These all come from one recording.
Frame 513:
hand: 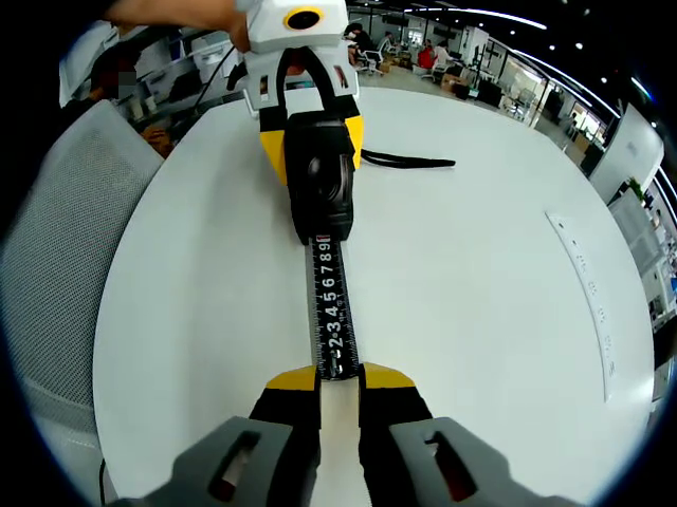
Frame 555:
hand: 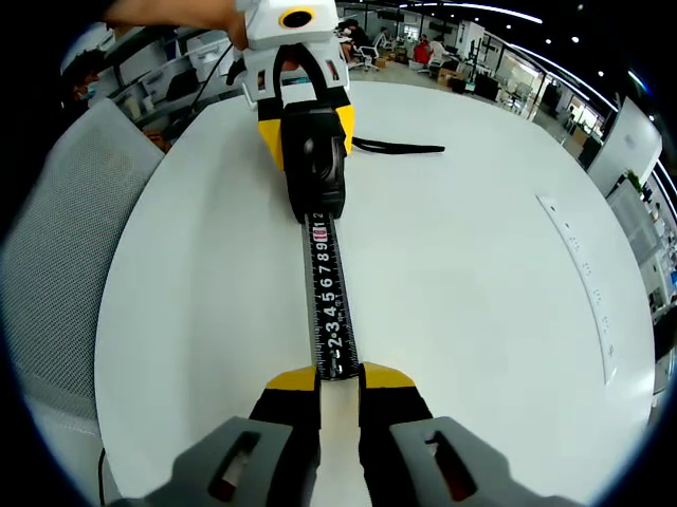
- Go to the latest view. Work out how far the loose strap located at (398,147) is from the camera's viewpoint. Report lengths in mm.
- 236 mm.
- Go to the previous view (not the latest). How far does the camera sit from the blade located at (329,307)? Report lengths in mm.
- 132 mm.
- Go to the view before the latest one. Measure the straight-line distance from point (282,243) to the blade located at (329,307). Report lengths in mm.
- 71 mm.
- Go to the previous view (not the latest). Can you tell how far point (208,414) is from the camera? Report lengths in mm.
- 102 mm.
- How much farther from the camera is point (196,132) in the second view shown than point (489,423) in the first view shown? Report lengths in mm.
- 196 mm.
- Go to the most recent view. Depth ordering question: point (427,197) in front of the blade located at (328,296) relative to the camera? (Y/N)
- N.
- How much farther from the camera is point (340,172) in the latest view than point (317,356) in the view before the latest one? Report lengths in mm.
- 41 mm.
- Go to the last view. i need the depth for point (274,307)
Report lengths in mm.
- 145 mm.
